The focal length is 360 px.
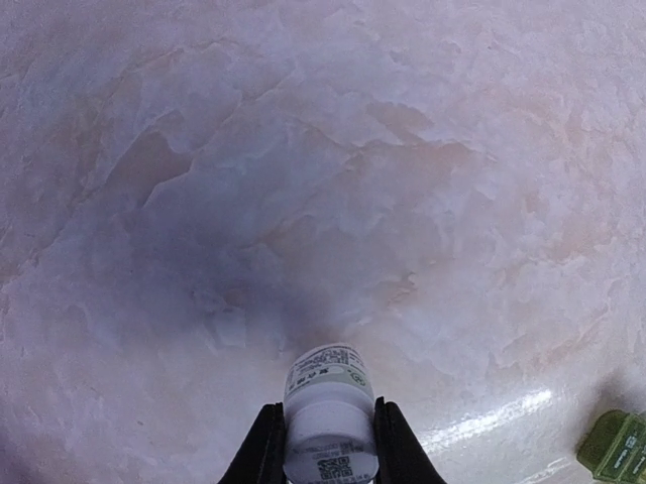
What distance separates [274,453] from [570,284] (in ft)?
0.52

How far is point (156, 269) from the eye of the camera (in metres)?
0.14

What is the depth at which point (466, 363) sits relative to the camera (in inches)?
5.73

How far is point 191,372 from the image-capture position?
5.58 inches

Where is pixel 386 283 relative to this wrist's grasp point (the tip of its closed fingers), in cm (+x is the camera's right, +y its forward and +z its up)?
(2.4, 5.0, 3.4)

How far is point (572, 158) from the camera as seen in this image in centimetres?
14.8

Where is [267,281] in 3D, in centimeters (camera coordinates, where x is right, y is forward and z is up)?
(-2.3, 14.3, -1.6)

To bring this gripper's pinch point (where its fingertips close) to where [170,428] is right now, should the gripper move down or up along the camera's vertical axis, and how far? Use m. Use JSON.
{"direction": "down", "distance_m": 0.036}

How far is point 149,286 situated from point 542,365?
18.8 cm

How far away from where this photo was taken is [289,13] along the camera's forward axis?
143 millimetres

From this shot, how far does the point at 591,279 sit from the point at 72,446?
11.52 inches

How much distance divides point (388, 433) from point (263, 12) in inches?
6.82

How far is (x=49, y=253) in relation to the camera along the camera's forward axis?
0.457 feet

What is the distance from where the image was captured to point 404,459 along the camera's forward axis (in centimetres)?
6.4

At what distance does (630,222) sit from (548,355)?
91mm

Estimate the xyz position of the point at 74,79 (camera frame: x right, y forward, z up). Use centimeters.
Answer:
(-13.0, 14.0, 8.5)

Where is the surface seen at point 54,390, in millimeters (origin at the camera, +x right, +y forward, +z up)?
(-143, 139, -78)

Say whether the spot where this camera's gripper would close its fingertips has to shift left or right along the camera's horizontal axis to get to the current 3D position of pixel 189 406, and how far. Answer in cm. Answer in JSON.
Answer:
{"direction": "left", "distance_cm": 6.2}

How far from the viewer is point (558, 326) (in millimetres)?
147

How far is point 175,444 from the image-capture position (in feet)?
0.46

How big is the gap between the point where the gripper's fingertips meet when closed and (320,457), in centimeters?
1.8

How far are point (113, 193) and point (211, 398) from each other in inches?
4.01
